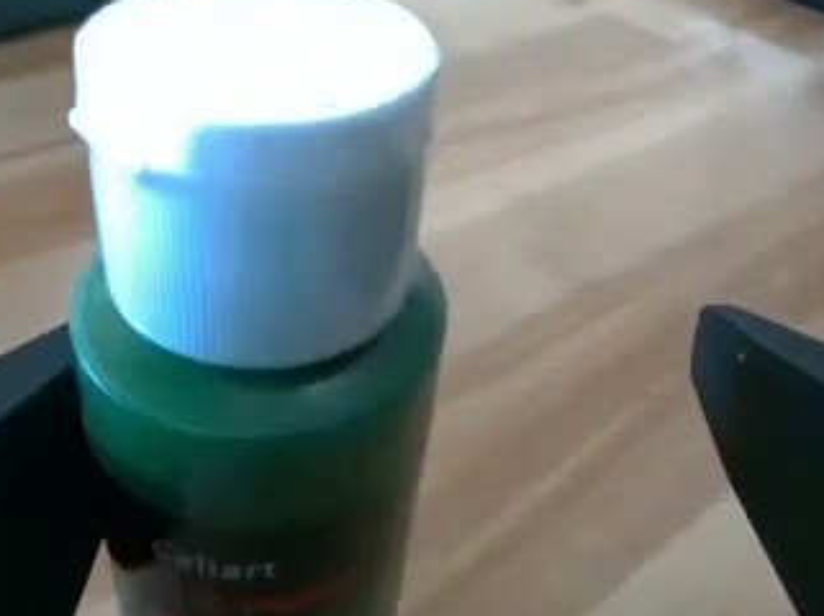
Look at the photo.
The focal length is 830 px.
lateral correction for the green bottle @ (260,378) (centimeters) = left by 1.6
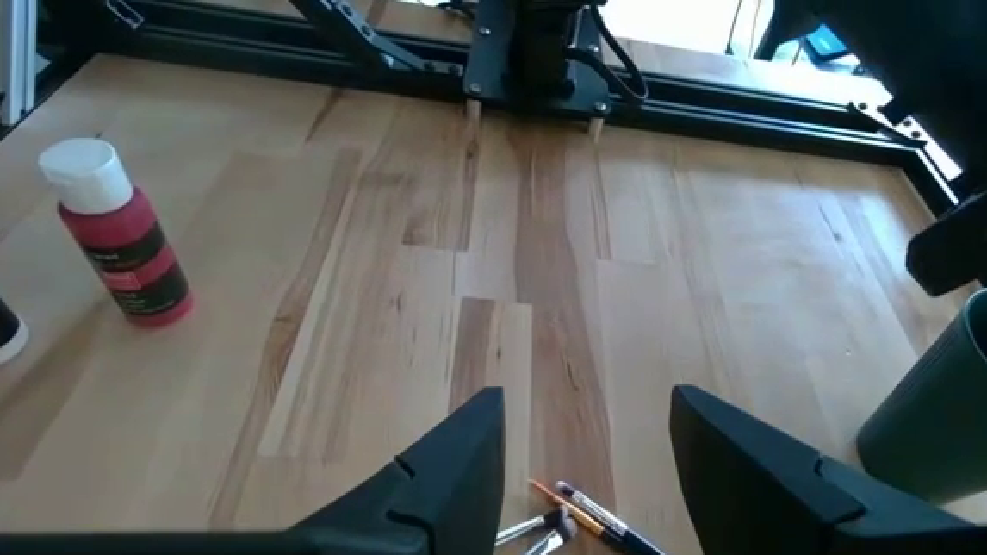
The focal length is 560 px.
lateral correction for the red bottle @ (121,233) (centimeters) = left by 20.4
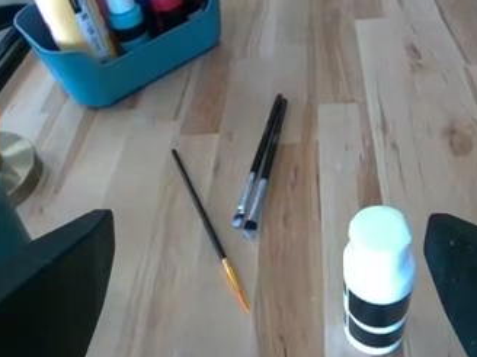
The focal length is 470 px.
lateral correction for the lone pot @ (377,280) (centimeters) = right by 5.8
